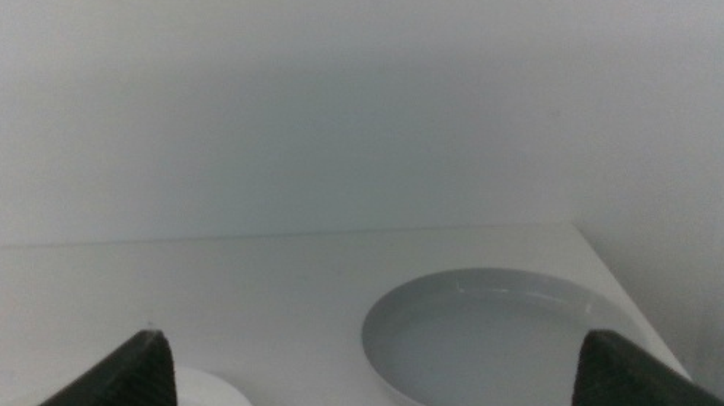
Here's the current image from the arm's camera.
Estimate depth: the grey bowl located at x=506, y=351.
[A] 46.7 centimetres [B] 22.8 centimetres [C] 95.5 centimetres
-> A
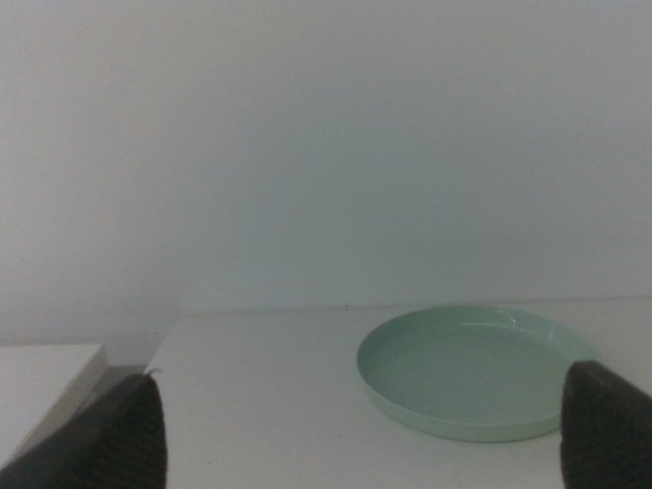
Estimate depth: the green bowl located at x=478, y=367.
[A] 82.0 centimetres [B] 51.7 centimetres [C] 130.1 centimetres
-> B
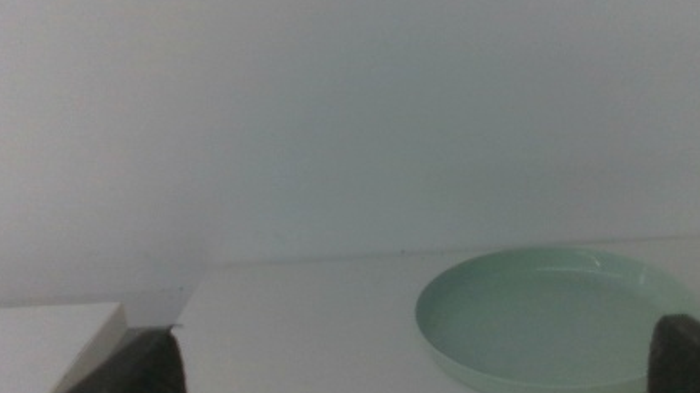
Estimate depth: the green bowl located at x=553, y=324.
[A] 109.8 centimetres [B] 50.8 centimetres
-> B
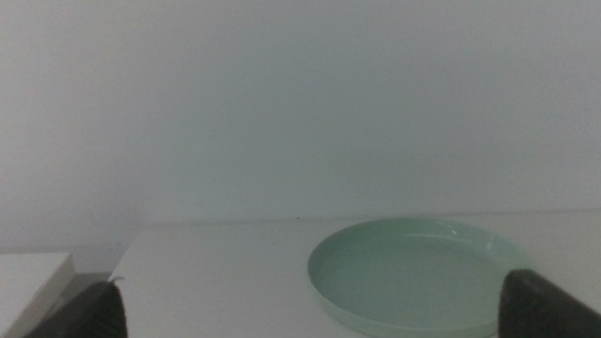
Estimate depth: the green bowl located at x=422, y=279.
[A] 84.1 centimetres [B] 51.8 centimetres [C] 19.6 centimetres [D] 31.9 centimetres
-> B
